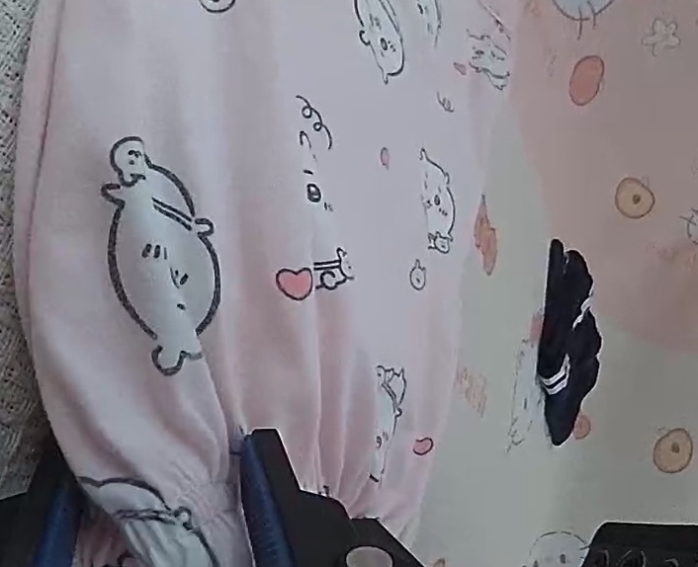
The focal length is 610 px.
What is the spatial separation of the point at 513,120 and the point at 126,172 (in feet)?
1.290

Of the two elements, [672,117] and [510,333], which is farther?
[672,117]

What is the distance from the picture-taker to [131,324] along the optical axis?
0.337 ft

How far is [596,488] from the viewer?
28.57 inches

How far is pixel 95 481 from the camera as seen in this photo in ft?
0.323

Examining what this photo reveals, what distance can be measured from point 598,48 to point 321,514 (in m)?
0.649

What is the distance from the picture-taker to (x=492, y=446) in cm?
42.0

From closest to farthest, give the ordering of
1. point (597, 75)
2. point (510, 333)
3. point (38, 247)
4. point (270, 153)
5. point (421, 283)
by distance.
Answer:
point (38, 247) < point (270, 153) < point (421, 283) < point (510, 333) < point (597, 75)

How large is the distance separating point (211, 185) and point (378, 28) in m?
0.118

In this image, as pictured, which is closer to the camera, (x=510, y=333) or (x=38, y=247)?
(x=38, y=247)

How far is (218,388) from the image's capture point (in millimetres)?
119

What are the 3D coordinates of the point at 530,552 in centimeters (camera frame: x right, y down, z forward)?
(23.3, 30.5, 65.8)

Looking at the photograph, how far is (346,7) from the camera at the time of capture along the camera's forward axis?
18.2cm

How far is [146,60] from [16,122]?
0.028 metres

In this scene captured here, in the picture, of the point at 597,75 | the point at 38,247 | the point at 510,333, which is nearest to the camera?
the point at 38,247

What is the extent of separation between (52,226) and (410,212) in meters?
0.147

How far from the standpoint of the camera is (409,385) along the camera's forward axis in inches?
8.53

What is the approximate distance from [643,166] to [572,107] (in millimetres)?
184

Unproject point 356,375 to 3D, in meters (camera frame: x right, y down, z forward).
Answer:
(0.002, 0.025, 0.169)

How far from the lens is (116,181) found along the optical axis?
0.101 m

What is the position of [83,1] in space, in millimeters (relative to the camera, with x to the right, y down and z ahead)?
(-46, -54, 99)

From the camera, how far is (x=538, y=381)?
55.5cm

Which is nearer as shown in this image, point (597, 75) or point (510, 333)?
point (510, 333)
